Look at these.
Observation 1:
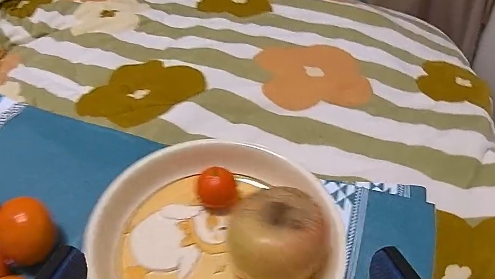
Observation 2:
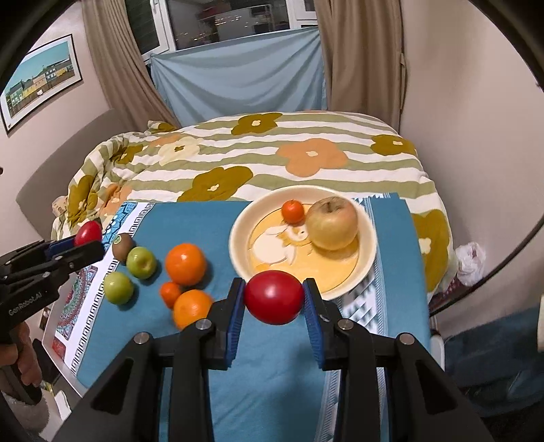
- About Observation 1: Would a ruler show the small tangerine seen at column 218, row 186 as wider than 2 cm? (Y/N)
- Y.
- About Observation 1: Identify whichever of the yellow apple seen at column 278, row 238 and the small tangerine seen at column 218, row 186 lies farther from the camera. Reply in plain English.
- It's the small tangerine.
